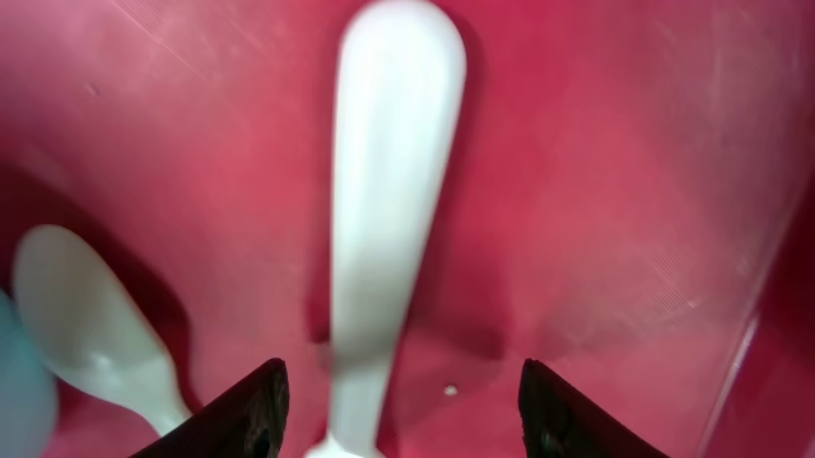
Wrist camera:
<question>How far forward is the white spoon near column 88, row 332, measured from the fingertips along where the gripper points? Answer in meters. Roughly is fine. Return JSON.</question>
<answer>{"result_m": 0.01}</answer>
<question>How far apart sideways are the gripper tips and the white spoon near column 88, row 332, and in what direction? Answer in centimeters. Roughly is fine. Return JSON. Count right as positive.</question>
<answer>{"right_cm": -8}</answer>
